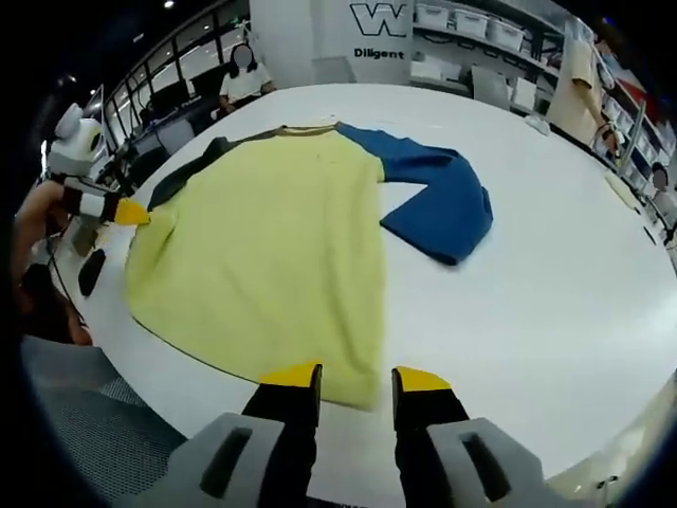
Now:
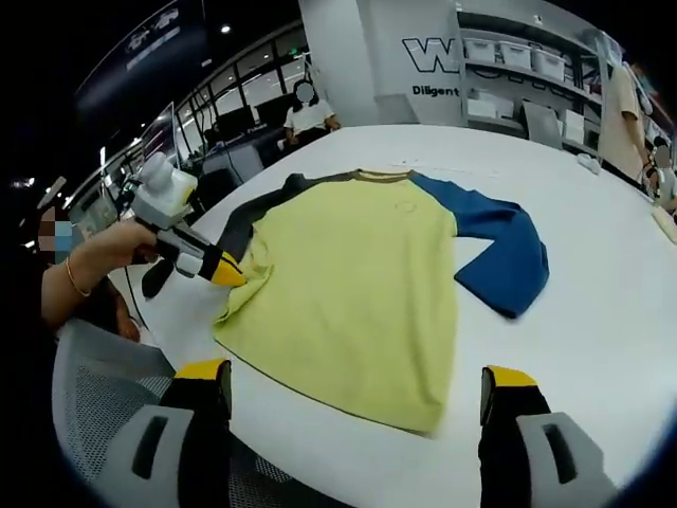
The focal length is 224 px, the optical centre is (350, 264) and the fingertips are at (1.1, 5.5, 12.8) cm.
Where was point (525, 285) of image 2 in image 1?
[464, 230]
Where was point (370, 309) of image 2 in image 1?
[284, 267]
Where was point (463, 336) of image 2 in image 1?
[393, 287]
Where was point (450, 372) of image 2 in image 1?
[380, 333]
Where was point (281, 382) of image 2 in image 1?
[197, 357]
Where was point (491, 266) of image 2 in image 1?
[423, 210]
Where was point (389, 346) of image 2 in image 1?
[307, 307]
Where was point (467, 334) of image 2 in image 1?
[397, 286]
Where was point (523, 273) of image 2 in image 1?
[461, 217]
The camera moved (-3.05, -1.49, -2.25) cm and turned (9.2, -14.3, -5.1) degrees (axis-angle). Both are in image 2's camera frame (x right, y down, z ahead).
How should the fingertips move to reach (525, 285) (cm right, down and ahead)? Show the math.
Match in image 1: (464, 230)
Lens distortion: too large to triangulate
Depth ≈ 19.0 cm
Right of the camera ≈ 19.1 cm
Down from the camera ≈ 2.2 cm
Offset = (right, down, depth) - fingertips = (19.1, 2.2, 19.0) - (1.1, 5.5, 12.8) = (18.0, -3.3, 6.2) cm
If I closed now, would that point be between the fingertips? no
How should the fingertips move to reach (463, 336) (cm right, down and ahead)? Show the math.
Match in image 1: (393, 287)
Lens distortion: too large to triangulate
Depth ≈ 17.9 cm
Right of the camera ≈ 10.4 cm
Down from the camera ≈ 6.5 cm
Offset = (right, down, depth) - fingertips = (10.4, 6.5, 17.9) - (1.1, 5.5, 12.8) = (9.3, 1.0, 5.1) cm
If I closed now, would that point be between the fingertips? no
